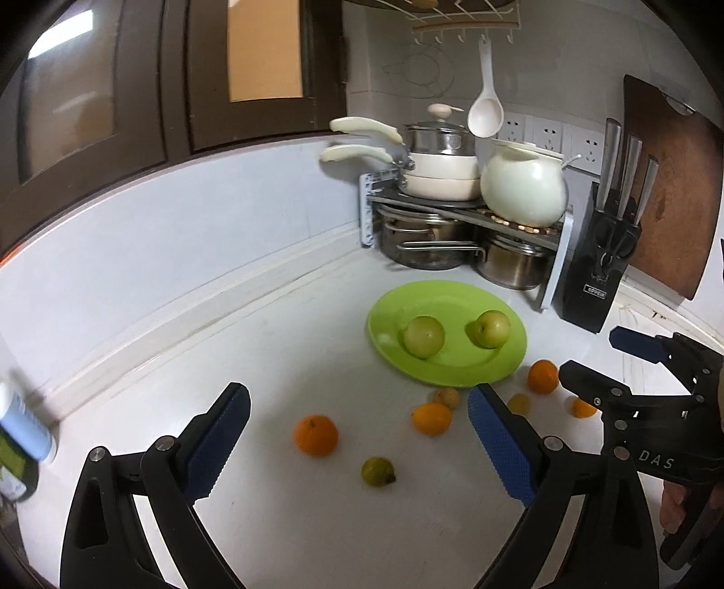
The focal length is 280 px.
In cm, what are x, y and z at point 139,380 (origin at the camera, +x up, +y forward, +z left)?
(-10.6, 30.3, 32.0)

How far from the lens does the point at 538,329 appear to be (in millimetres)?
368

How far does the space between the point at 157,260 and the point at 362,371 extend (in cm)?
32.4

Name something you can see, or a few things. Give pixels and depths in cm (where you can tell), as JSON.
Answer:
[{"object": "white ceramic pot", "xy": [523, 188], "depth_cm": 32.6}, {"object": "black knife block", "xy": [597, 272], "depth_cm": 31.4}, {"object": "wooden cutting board", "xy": [670, 190]}, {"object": "lime-green plate", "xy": [453, 372], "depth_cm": 30.1}]

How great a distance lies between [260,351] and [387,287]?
0.238 m

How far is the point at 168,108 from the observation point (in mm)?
268

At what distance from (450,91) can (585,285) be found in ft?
1.486

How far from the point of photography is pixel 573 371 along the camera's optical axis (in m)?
0.128

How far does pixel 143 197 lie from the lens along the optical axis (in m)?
0.266

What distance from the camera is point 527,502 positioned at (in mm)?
52

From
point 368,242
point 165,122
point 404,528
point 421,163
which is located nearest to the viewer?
point 404,528

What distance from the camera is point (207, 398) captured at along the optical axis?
0.289 meters

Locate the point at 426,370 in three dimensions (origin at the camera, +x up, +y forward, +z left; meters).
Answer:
(-0.071, 0.301, -0.076)

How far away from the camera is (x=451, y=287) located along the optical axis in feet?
1.438

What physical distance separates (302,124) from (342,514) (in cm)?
61.1

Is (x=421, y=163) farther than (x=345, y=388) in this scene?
Yes

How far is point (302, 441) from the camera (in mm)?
223

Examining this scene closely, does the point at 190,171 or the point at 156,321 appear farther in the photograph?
the point at 156,321
